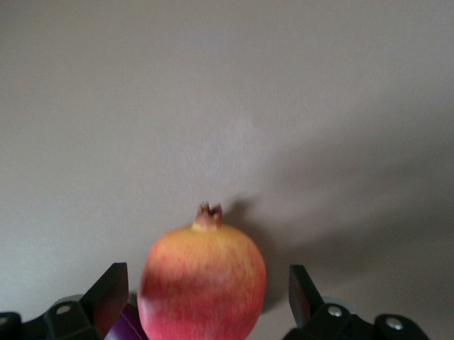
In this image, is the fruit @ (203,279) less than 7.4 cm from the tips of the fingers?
yes
